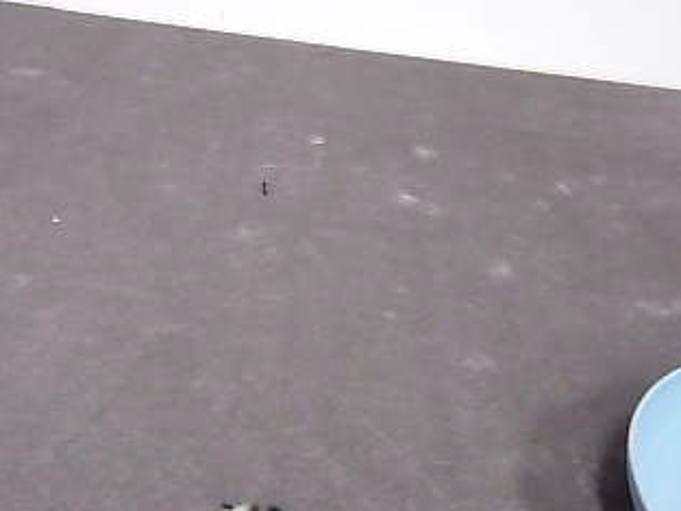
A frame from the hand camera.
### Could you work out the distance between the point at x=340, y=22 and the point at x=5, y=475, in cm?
About 54.0 cm.

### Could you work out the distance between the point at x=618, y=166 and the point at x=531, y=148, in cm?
About 5.3 cm.

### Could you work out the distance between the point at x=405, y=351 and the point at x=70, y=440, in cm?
About 14.5 cm.

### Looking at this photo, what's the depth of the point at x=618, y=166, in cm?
About 63.3 cm from the camera.

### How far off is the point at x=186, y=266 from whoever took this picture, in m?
Roughly 0.436 m.

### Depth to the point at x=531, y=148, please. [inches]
It's 25.1 in away.

